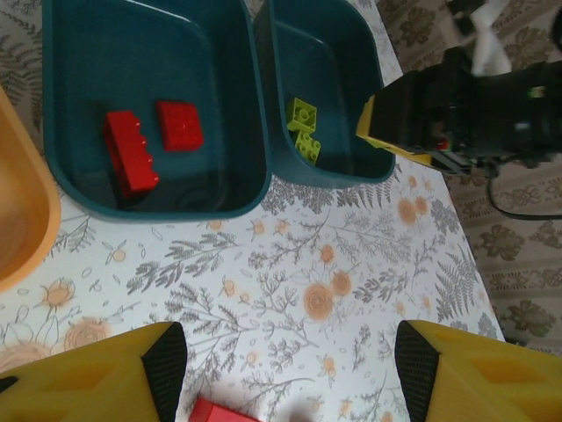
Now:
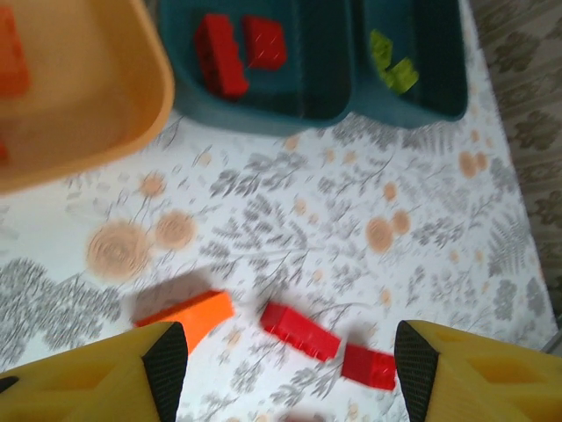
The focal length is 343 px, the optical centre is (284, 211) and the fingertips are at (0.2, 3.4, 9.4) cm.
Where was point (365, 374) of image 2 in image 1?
out of view
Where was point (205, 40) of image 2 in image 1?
[110, 136]
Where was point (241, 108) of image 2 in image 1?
[142, 214]
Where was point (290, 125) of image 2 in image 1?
[204, 216]
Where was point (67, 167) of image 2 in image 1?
out of view
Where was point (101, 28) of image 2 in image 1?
out of view
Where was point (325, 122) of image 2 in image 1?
[241, 209]
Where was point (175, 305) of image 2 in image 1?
out of view
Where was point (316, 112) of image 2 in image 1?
[235, 196]
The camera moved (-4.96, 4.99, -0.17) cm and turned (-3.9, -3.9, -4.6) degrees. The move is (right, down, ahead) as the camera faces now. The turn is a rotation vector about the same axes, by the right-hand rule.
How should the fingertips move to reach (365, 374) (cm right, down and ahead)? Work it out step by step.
In image 1: out of view, so can't triangulate
Depth ≈ 30.1 cm
Right of the camera = (x − centre x) × depth ÷ focal length = (365 − 284) × 30.1 ÷ 343 = 7.1 cm
Down from the camera = (y − centre y) × depth ÷ focal length = (374 − 211) × 30.1 ÷ 343 = 14.3 cm
From the fingertips = (right, down, depth) − fingertips = (7.1, 14.3, 30.1) − (0.2, 3.4, 9.4) = (6.9, 10.9, 20.7) cm
Would closing now pinch that exact spot? no
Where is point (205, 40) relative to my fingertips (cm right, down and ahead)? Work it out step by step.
In image 1: (110, 136)
Lens distortion: small
With the camera's turn undone = (110, 136) rotated by (3.9, 3.9, 4.6) degrees = (143, 101)
Shift in x = 143 − 205 = -62 px
Pixels from centre = 143 − 284 = -141 px
Depth = (focal length × move right − pixels from centre × move ahead) ÷ shift = (343 × (-4.96) − (-141) × (-0.17)) ÷ (-62) = (-1701.28 − 23.97) ÷ (-62) = -1725.25 ÷ (-62) = 27.8 cm
Right of the camera ≈ -6.4 cm
Down from the camera ≈ -14.1 cm
From the fingertips = (right, down, depth) − fingertips = (-6.4, -14.1, 27.8) − (0.2, 3.4, 9.4) = (-6.6, -17.5, 18.4) cm
Would closing now pinch that exact spot? no
